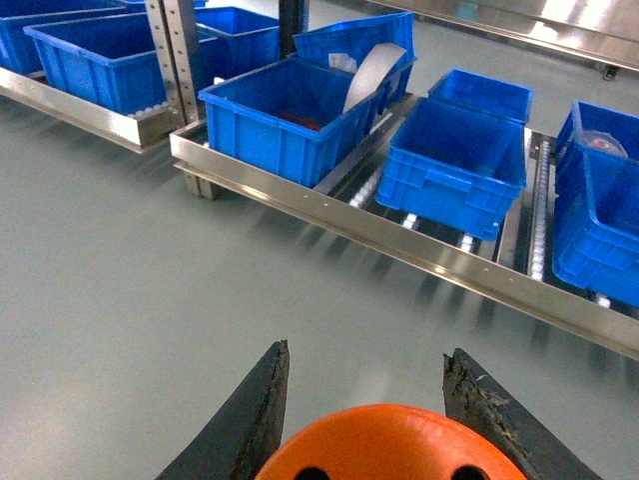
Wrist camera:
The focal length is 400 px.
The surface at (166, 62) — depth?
112.5 cm.
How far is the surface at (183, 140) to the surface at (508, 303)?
95.3 cm.
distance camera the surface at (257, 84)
121.0 cm.
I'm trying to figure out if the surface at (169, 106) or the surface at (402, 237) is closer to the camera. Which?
The surface at (402, 237).
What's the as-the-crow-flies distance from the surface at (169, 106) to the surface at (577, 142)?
123.3 cm.
